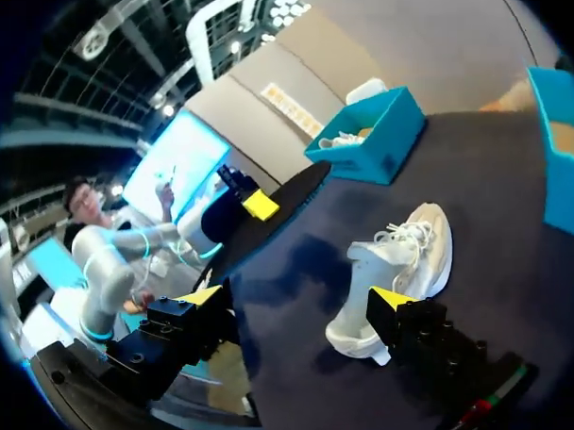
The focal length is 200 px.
the insole near [297, 190]–point [315, 86] distance ... 2.558 m
depth of the insole near [297, 190] ... 0.210 m
the shoe near [397, 264] to point [221, 54] straight line ... 6.253 m
depth gap point [262, 132] vs the shoe near [397, 264] ... 1.819 m
Euclidean point [262, 132]–point [405, 331] ... 2.191 m
